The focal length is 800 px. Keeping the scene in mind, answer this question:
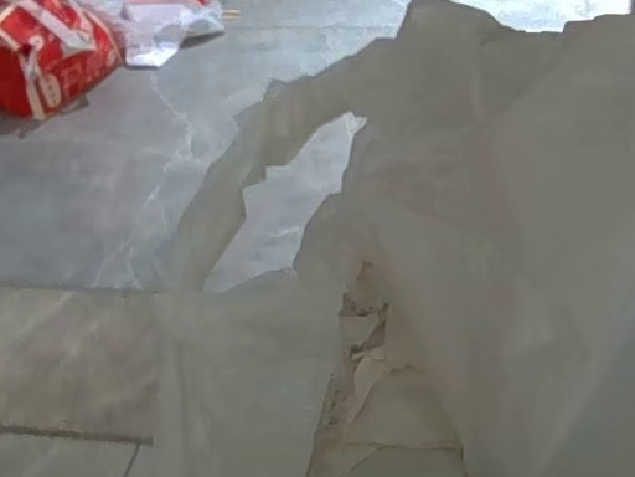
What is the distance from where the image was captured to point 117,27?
1.668 meters

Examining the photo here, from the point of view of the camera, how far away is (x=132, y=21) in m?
1.688

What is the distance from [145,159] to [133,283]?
31.7cm

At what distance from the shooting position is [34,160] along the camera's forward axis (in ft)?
4.754

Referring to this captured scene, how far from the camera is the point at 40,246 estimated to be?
1263 millimetres

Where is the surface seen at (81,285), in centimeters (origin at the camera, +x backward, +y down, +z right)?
(-117.9, 6.9, -33.6)

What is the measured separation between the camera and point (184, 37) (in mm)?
1725

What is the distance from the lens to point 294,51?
1657mm

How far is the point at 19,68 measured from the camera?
1519 mm

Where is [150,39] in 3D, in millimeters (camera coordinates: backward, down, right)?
(-1692, -403, -336)

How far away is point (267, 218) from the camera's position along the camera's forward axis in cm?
125.2
